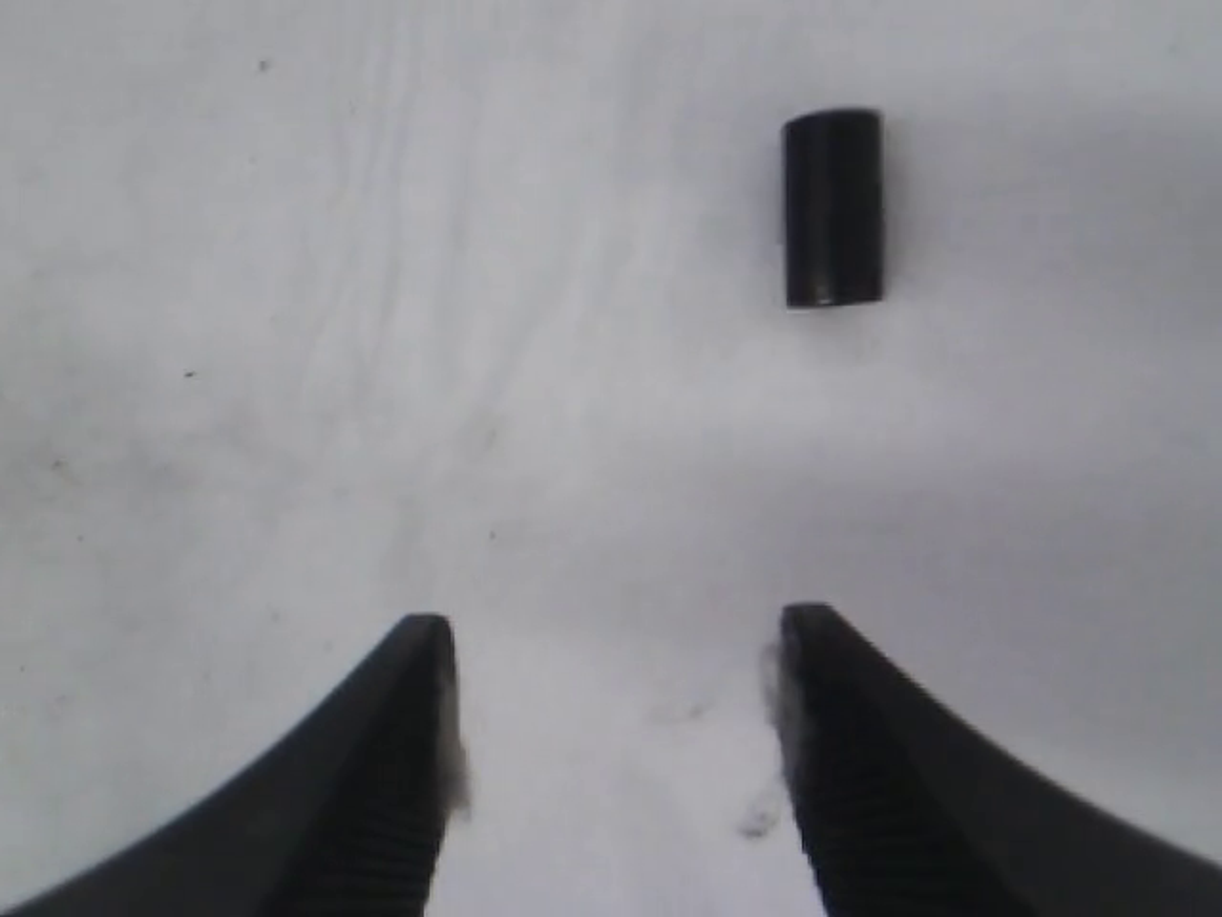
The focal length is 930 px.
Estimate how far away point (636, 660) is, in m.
0.196
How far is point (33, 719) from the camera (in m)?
0.207
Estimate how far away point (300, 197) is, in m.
0.192
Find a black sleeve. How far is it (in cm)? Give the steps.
Position in the image: (835, 207)
Edge pixels: (831, 109), (836, 304)
Apparent size = sqrt((836 - 831)^2 + (304 - 109)^2) = 195 px
Actual size: about 3.5 cm
Distance from the camera = focal length * actual size / apparent size = 930 * 3.5 / 195 = 16.7 cm
